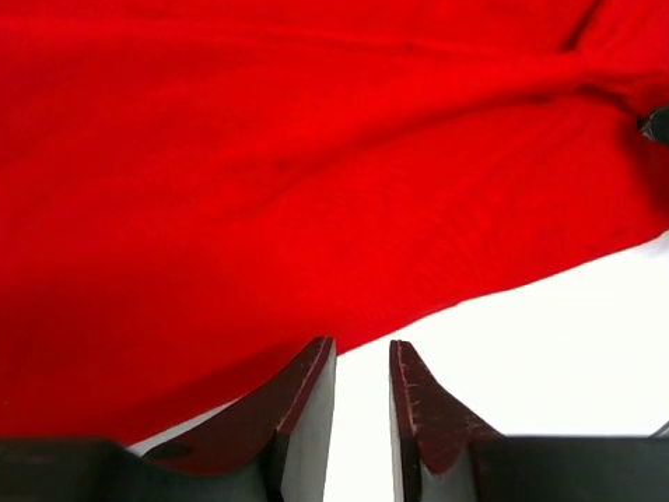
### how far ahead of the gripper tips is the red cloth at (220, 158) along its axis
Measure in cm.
4.5 cm more.

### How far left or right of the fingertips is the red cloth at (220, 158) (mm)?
About 40 mm to the left, I think.

